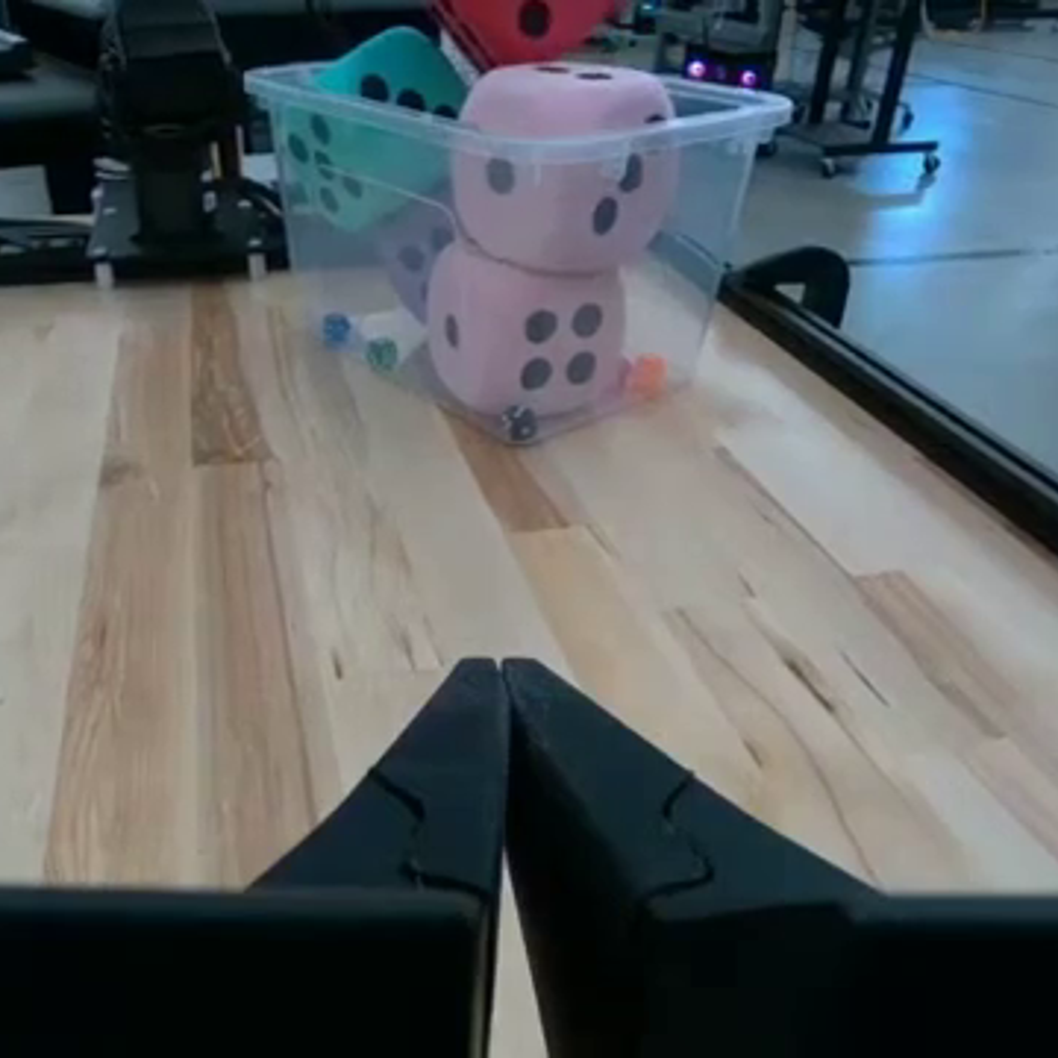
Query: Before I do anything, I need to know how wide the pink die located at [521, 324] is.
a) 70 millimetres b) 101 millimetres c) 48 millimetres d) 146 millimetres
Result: b
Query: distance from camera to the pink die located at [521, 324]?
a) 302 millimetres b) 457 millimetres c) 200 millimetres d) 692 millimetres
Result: b
